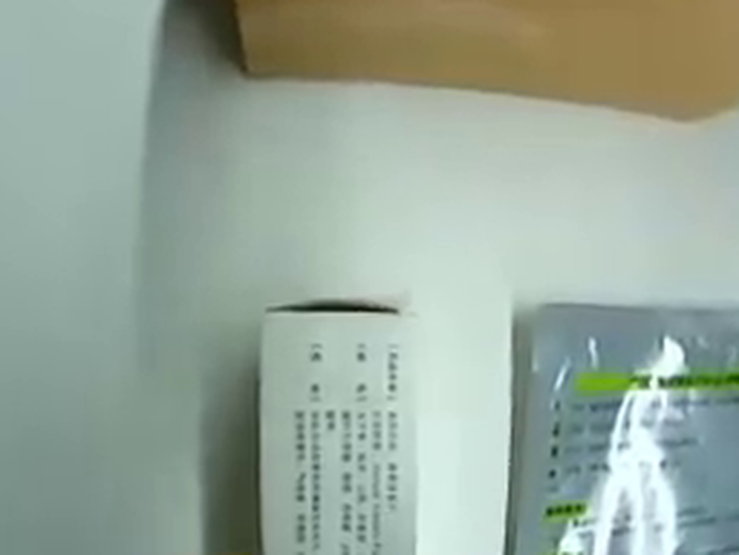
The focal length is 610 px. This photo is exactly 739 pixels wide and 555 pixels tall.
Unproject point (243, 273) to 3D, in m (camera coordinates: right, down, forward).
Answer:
(-0.035, -0.001, 0.169)

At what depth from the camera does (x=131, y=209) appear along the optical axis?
169 mm

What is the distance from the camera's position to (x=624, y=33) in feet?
0.454

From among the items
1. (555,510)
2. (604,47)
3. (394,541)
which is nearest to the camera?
(394,541)

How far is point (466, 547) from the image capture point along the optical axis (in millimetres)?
165

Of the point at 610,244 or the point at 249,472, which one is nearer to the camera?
the point at 249,472

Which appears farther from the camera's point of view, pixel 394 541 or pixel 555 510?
pixel 555 510

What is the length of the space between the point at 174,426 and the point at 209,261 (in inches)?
1.89

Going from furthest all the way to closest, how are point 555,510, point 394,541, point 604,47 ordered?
point 555,510 → point 604,47 → point 394,541

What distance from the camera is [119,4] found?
0.584 feet

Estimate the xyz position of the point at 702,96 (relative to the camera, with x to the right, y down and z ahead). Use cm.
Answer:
(10.7, -5.7, 16.8)

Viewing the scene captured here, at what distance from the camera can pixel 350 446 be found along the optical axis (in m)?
0.100

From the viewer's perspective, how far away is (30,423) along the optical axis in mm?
156

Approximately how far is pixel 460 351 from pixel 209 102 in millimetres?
105

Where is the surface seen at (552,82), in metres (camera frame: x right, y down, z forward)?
(0.056, -0.059, 0.173)

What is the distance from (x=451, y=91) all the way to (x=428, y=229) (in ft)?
0.150

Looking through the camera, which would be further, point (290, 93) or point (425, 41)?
point (290, 93)

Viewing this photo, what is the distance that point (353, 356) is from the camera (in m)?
0.103

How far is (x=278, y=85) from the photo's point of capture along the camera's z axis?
17.9 cm

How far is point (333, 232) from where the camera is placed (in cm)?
17.4

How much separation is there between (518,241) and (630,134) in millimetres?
59

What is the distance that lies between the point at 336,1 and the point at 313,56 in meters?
0.030

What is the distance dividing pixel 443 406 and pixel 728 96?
0.133 metres
